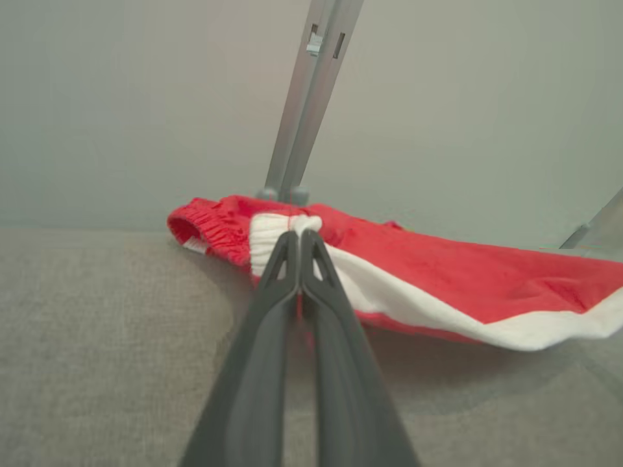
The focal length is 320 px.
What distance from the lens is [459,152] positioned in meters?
0.622

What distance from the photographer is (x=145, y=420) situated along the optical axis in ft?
0.431

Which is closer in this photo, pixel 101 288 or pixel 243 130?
pixel 101 288

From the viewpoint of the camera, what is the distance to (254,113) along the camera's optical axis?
0.458m

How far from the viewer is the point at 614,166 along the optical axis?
77.4 cm

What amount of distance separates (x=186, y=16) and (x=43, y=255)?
324 millimetres

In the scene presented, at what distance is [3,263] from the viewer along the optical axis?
171 millimetres

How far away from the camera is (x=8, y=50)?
32.1 cm

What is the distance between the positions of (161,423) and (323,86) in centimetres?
45.9

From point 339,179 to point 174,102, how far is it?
0.308m

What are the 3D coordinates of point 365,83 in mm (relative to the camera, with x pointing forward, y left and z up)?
(486, -84, 233)

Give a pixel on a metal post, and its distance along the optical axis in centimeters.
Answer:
[303,98], 46.7 centimeters

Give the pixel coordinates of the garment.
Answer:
(459, 273)

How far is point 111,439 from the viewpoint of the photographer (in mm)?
122

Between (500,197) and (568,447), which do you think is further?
(500,197)

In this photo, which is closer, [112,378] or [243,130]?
[112,378]

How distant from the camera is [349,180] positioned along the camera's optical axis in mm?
601

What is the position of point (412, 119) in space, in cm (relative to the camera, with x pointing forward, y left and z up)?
(54.8, -17.3, 19.7)

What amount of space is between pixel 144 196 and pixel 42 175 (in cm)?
14.1
